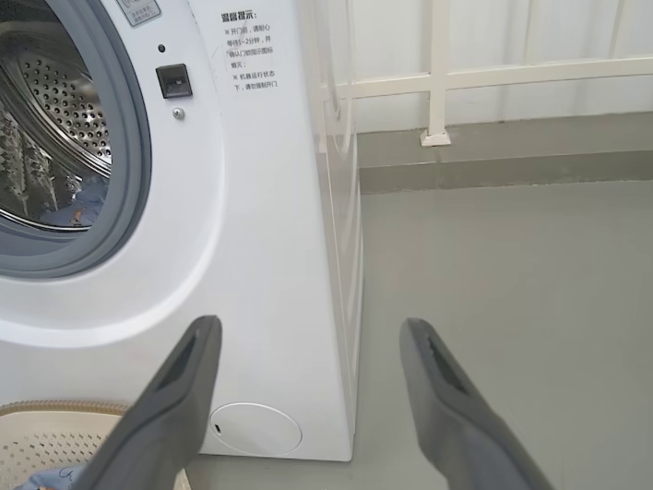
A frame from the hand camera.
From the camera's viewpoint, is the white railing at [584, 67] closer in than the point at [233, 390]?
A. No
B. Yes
A
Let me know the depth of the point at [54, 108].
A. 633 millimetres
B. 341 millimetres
A
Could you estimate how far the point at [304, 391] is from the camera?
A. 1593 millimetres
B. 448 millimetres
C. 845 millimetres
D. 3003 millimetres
B
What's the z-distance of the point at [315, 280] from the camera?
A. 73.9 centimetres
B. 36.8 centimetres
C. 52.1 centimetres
B
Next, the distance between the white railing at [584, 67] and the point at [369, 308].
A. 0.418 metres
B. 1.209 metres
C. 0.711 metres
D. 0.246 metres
C
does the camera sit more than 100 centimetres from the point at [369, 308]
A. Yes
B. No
B
